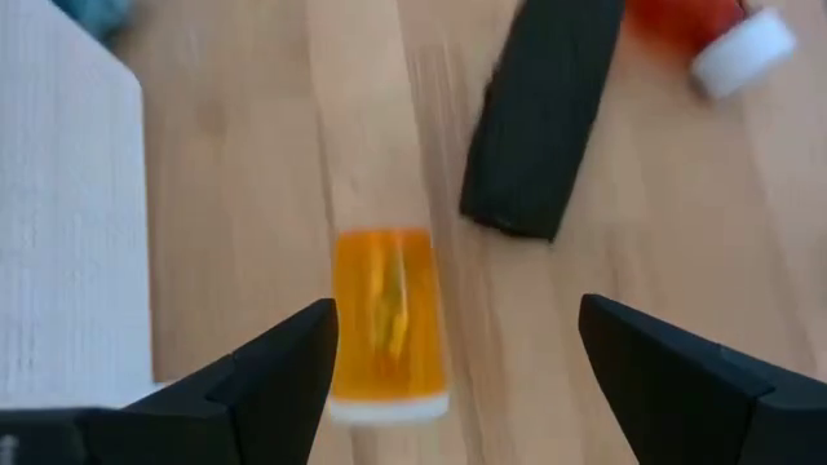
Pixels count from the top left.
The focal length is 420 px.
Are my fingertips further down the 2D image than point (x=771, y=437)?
No.

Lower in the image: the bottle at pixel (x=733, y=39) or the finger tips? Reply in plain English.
The finger tips are lower in the image.

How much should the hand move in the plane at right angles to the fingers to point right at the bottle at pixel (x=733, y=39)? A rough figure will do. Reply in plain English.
Lining the jaws up with the bottle at pixel (x=733, y=39) requires a translation of 110 millimetres right and 72 millimetres up.

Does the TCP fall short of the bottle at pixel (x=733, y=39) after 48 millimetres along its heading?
Yes

